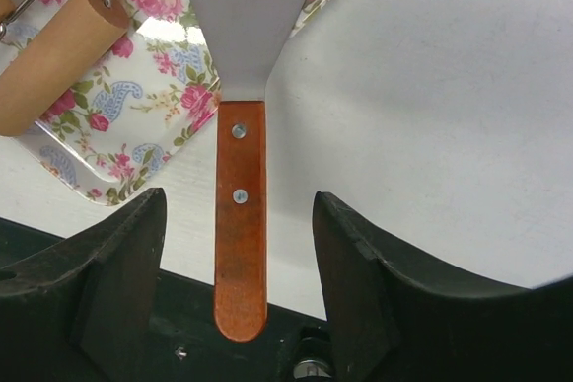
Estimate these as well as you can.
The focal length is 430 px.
From the image, the width of the spatula handle near (242, 120) is estimated at 0.9 inches.
Ranking the spatula handle near (242, 120) and the flowered tray near (111, 130) by depth, the farther comes out as the flowered tray.
In the real world, the longest dimension of the spatula handle near (242, 120) is about 4.6 inches.
